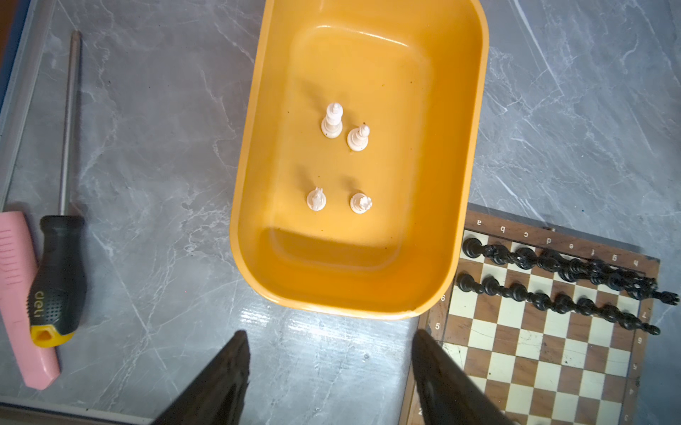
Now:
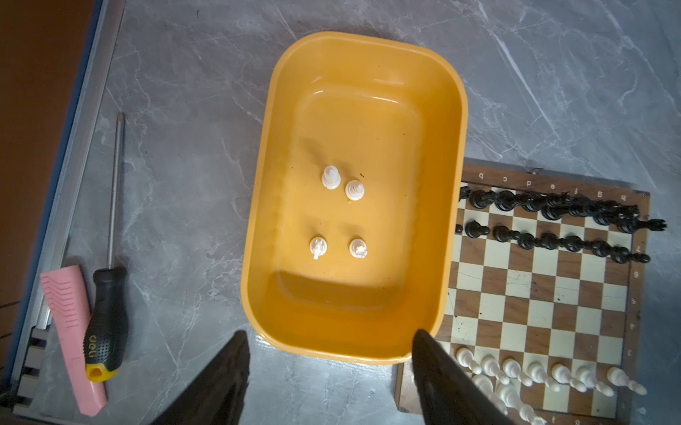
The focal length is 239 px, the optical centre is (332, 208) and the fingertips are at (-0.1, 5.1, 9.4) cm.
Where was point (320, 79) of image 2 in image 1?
[322, 11]
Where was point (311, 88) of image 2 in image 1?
[311, 21]
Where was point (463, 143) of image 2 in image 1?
[482, 88]
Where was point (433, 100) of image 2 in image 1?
[446, 38]
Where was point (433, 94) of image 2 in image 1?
[448, 29]
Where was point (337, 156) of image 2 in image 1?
[339, 101]
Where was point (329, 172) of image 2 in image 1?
[330, 116]
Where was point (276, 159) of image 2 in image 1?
[271, 97]
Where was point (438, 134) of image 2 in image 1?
[449, 77]
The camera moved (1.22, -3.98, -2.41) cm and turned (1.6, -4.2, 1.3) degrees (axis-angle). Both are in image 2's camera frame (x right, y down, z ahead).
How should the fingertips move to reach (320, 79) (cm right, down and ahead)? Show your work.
Match in image 1: (322, 11)
Lens distortion: small
Corrected for the turn = (322, 11) rotated by (-1.6, 4.2, -1.3) degrees = (335, 22)
Disparity in y = 22 - 79 = -57 px
Pixels from centre = 22 - 208 = -186 px
Depth = (focal length * move down - pixels from centre * move ahead) / disparity = (239 * (-3.98) - (-186) * (-2.41)) / (-57) = (-951.22 - 448.26) / (-57) = -1399.48 / (-57) = 24.6 cm
Right of the camera ≈ -1.2 cm
Down from the camera ≈ -12.4 cm
From the fingertips = (right, down, depth) - fingertips = (-1.2, -12.4, 24.6) - (-0.1, 5.1, 9.4) = (-1.1, -17.5, 15.2) cm
Between the fingers? no
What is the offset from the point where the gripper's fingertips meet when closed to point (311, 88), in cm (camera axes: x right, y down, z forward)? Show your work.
Match in image 1: (311, 21)
Lens distortion: small
Corrected for the turn = (311, 21) rotated by (-1.6, 4.2, -1.3) degrees = (325, 33)
Disparity in y = 33 - 88 = -55 px
Pixels from centre = 33 - 208 = -175 px
Depth = (focal length * move down - pixels from centre * move ahead) / disparity = (239 * (-3.98) - (-175) * (-2.41)) / (-55) = (-951.22 - 421.75) / (-55) = -1372.97 / (-55) = 25.0 cm
Right of the camera ≈ -2.1 cm
Down from the camera ≈ -11.7 cm
From the fingertips = (right, down, depth) - fingertips = (-2.1, -11.7, 25.0) - (-0.1, 5.1, 9.4) = (-2.0, -16.8, 15.6) cm
Between the fingers? no
